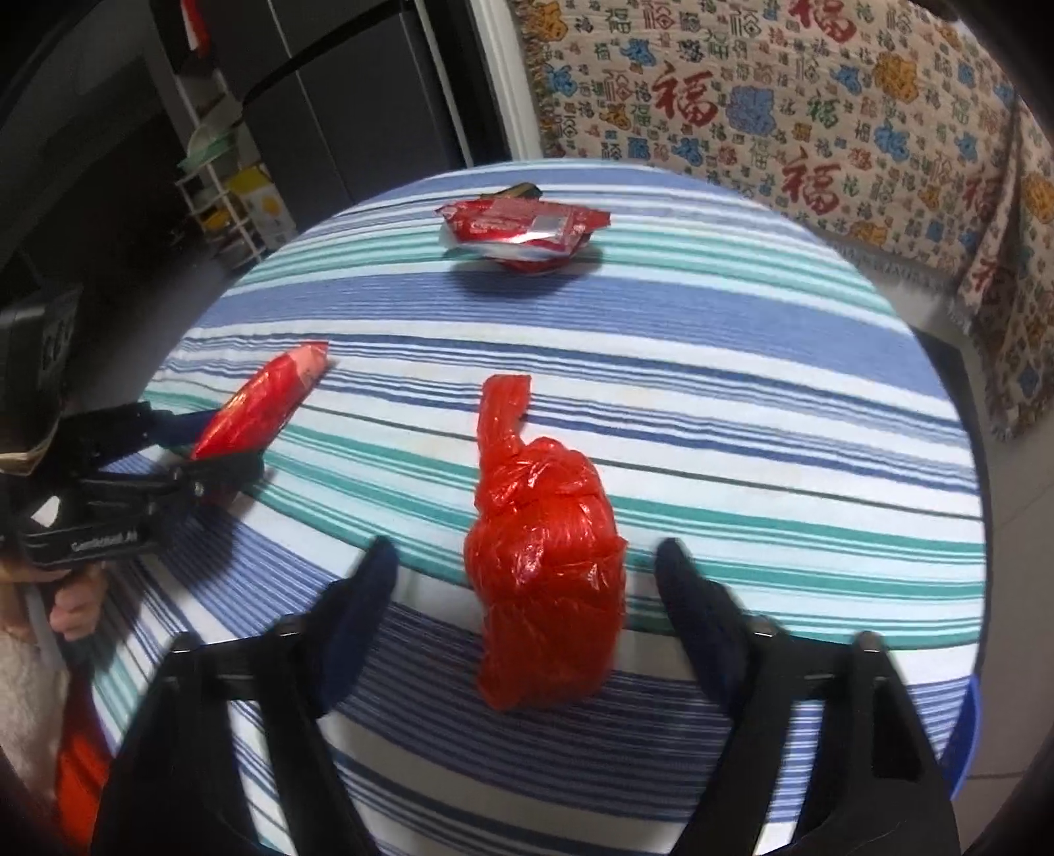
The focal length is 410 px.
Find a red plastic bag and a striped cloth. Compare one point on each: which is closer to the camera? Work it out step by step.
Red plastic bag: pixel (543, 548), depth ≈ 10.6 cm
Striped cloth: pixel (755, 408), depth ≈ 15.8 cm
Compare the depths: 10.6 < 15.8
Closer: red plastic bag
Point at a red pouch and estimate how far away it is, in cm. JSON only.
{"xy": [528, 236], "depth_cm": 18.6}
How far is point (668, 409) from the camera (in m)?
0.167
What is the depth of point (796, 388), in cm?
16.0
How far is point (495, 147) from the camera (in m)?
0.699
